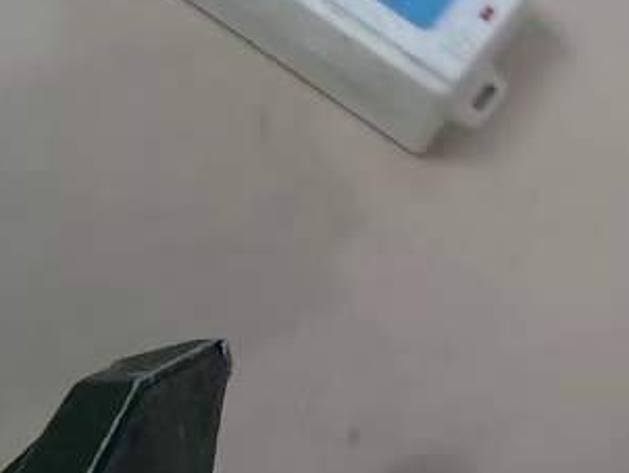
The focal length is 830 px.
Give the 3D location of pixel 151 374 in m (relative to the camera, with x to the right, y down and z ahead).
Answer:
(-0.016, 0.013, 0.082)

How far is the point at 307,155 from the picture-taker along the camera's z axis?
0.762 ft

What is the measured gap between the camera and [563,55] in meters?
0.27

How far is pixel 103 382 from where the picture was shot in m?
0.08

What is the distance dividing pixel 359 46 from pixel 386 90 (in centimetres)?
1.5

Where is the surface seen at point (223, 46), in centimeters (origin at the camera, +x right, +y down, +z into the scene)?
(-2.5, -5.4, 24.2)

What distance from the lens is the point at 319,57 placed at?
222mm

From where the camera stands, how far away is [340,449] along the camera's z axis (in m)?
0.20

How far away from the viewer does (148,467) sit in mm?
76

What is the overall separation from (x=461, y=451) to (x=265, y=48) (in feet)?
0.40

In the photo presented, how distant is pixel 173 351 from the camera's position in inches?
3.92

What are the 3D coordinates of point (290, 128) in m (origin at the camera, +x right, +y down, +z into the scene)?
(-0.006, -0.030, 0.235)

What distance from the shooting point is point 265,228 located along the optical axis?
22.0cm

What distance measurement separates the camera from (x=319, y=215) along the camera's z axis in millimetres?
224
